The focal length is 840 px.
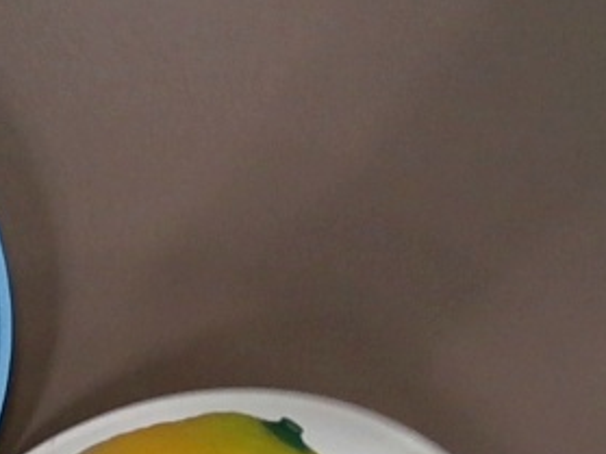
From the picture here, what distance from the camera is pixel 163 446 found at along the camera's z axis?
0.13 metres

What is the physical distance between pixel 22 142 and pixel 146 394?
0.08 meters

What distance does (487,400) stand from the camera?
10.23 inches

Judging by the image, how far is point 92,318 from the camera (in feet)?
0.77

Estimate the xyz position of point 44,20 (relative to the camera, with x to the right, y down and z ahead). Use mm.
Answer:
(-71, -57, 230)

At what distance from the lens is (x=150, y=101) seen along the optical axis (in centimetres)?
23.6

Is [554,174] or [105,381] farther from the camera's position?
[554,174]

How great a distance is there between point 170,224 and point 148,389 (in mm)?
48

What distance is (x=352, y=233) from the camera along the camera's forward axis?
0.25 m

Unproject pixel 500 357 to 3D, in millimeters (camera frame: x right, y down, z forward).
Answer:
(59, 40, 260)

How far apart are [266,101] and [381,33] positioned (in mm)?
38

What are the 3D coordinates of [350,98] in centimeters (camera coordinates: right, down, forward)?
(1.3, -3.6, 24.8)

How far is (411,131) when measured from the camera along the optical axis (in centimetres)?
25.2

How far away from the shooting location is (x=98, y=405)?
23.6 centimetres

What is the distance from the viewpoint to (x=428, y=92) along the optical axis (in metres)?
0.25

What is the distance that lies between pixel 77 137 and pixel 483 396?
143 millimetres

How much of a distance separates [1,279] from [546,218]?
0.16m

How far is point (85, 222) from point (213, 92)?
0.05 m

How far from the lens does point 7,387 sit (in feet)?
0.76

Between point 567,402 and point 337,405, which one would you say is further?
point 567,402
